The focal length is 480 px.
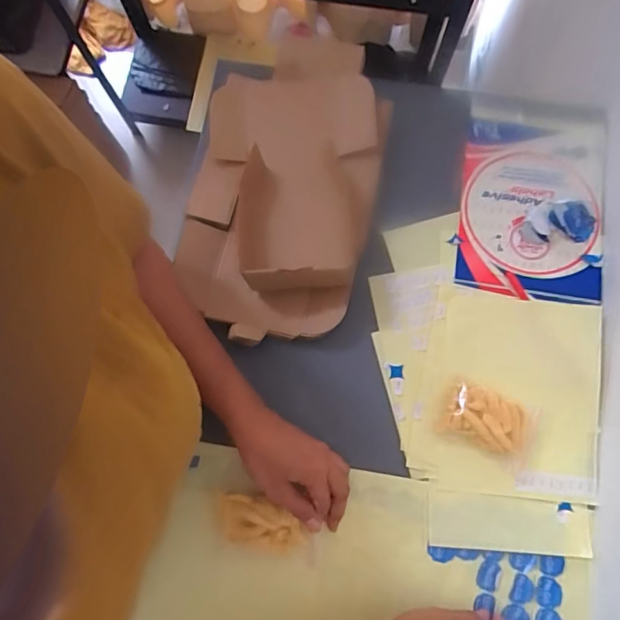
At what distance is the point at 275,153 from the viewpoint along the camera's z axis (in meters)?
0.540

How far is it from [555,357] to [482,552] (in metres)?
0.215

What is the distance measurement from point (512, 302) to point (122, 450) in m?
0.424

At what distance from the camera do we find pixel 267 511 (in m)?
0.468

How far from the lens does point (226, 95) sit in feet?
1.806

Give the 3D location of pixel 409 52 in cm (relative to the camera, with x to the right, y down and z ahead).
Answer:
(26.5, -68.7, 128.8)

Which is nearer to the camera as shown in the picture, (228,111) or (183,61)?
(228,111)

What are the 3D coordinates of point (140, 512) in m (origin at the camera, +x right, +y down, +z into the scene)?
(-0.104, 0.124, 0.296)

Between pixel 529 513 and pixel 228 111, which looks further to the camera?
pixel 228 111

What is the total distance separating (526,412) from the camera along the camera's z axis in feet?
1.636

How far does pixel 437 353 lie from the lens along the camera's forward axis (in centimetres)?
52.5

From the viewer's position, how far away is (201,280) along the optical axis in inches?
20.49

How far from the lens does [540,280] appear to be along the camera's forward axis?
0.541 metres

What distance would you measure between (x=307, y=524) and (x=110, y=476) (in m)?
0.235

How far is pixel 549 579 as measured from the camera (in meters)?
0.479

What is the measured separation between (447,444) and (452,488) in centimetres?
4.4

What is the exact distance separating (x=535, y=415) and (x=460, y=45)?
126.4cm

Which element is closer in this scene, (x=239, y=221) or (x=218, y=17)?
(x=239, y=221)

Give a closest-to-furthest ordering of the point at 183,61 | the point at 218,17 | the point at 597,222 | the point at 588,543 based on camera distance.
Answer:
the point at 588,543 < the point at 597,222 < the point at 218,17 < the point at 183,61

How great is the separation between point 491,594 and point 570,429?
0.184m

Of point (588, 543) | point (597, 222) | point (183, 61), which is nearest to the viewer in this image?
point (588, 543)

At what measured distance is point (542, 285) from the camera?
1.773 feet

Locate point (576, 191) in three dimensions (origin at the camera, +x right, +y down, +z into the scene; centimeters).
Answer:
(30.2, -13.4, 54.8)
